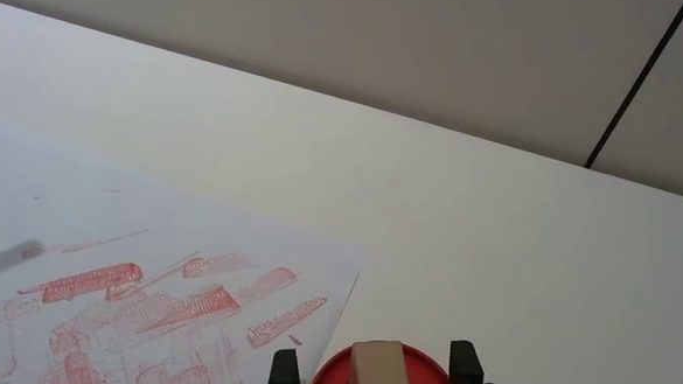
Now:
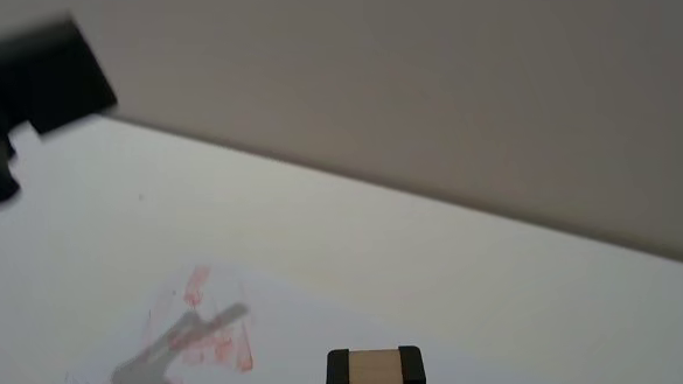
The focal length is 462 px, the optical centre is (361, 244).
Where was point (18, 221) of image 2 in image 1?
out of view
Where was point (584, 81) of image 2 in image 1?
out of view
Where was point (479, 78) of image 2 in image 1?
out of view
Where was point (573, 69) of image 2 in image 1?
out of view
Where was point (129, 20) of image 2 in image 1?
out of view
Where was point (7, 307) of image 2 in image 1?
out of view
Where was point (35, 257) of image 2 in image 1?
out of view
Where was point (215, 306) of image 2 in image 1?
out of view
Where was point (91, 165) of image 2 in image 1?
out of view
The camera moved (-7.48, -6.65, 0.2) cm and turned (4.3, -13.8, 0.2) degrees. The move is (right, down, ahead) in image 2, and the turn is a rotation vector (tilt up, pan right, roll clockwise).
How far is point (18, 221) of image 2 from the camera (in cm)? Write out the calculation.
Match in image 1: out of view, so can't triangulate
Depth by eye ~ 37.5 cm
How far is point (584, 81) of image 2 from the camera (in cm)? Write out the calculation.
Match in image 1: out of view, so can't triangulate
Depth by eye ~ 26.6 cm
